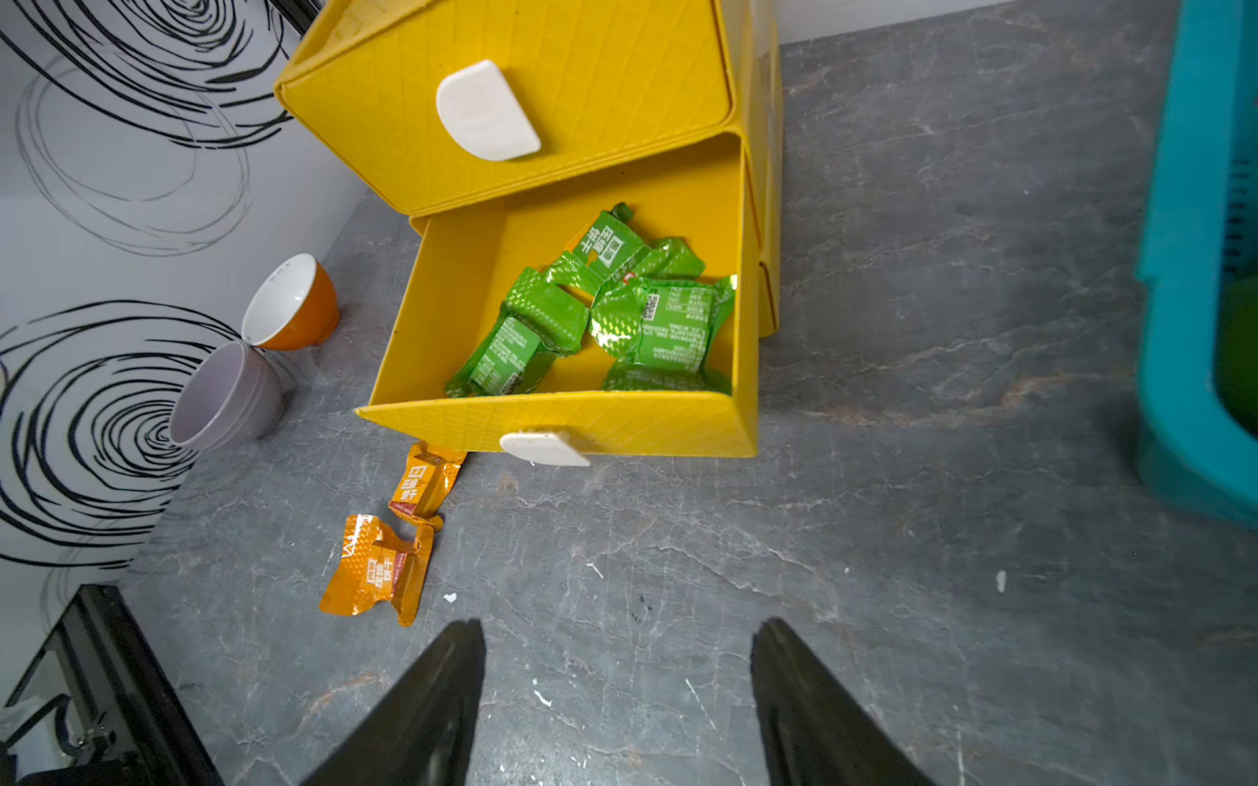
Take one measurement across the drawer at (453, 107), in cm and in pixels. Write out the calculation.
Physical span ≈ 19.5 cm
Edges: (285, 107), (733, 107)
Apparent span = 733 − 285 = 448 px
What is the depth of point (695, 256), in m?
0.237
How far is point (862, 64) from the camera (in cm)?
35.4
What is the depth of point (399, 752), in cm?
6.1
